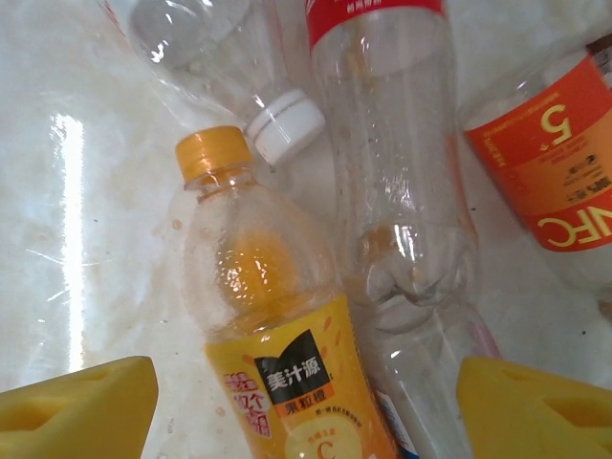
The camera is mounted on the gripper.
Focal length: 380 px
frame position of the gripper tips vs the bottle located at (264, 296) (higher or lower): Lower
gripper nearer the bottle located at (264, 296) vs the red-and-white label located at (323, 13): The bottle
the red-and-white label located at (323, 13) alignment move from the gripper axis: Right 0.7 cm; up 8.7 cm
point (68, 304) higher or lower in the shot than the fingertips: Higher
